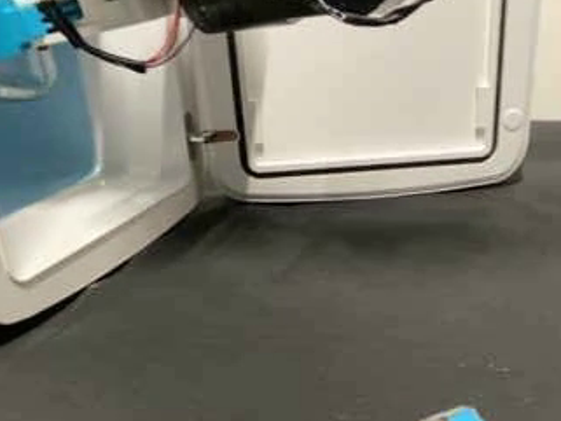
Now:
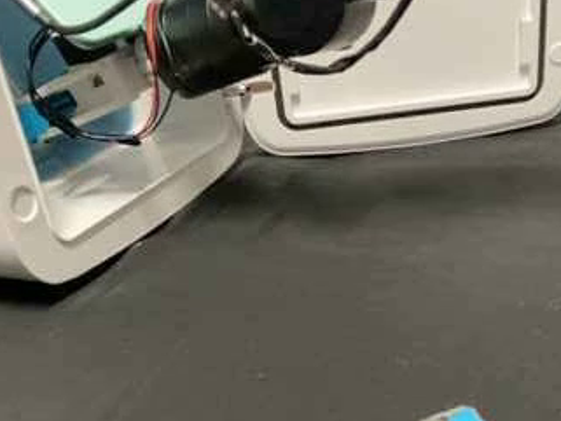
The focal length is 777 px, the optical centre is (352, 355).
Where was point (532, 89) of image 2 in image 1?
[486, 151]
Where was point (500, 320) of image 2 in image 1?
[442, 380]
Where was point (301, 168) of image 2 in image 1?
[259, 217]
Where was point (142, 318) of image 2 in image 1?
[91, 362]
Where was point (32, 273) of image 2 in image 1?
out of view
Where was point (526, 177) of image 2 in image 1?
[477, 236]
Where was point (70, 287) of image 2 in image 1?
[21, 328]
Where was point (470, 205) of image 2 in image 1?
[422, 261]
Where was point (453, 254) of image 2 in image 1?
[401, 310]
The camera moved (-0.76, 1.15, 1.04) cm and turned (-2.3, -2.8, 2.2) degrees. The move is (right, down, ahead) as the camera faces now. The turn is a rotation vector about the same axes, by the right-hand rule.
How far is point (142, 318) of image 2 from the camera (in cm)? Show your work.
Match in image 1: (91, 362)
Lens distortion: small
With the camera's turn undone = (91, 362) rotated by (2.3, 2.8, -2.2) degrees = (132, 340)
Shift in y = 340 - 318 = 22 px
Pixels from centre = 340 - 355 = -15 px
Depth = (focal length * move down - pixels from centre * move ahead) / shift = (777 * 1.15 - (-15) * 1.04) / 22 = (893.55 - (-15.6)) / 22 = 909.15 / 22 = 41.3 cm
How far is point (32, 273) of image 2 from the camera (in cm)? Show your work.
Match in image 1: out of view, so can't triangulate
Estimated depth ~ 42.3 cm
